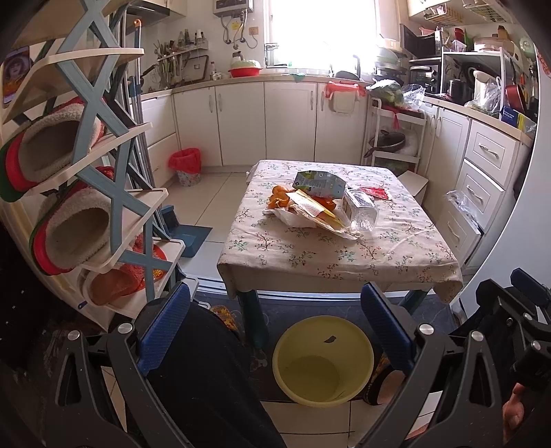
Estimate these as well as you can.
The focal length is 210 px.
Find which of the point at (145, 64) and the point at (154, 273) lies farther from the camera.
the point at (145, 64)
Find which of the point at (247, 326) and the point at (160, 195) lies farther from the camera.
the point at (247, 326)
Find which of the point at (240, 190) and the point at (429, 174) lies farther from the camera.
the point at (240, 190)
